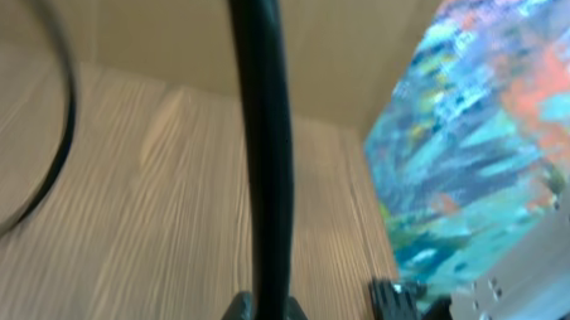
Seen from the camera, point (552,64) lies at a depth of 863 mm.
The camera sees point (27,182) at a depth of 557 mm.
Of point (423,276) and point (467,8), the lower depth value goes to point (467,8).
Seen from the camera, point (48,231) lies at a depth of 511 mm.
